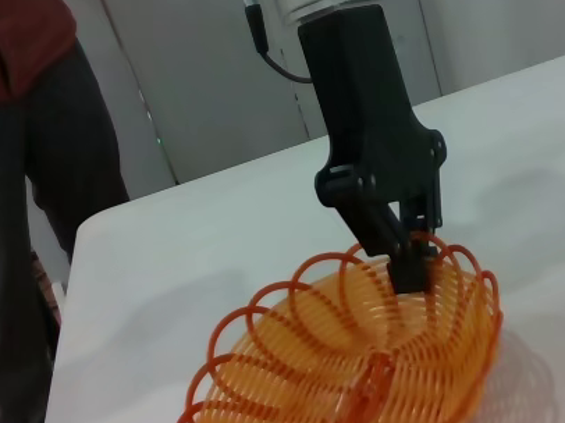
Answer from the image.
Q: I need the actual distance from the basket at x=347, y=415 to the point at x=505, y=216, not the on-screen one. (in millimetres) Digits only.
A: 225
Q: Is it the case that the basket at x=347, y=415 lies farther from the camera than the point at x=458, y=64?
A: No
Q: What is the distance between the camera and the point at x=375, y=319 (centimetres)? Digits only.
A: 43.2
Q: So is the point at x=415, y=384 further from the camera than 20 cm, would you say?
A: Yes
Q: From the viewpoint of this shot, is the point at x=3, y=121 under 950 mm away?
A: No
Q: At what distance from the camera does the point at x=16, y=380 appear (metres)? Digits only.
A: 1.376
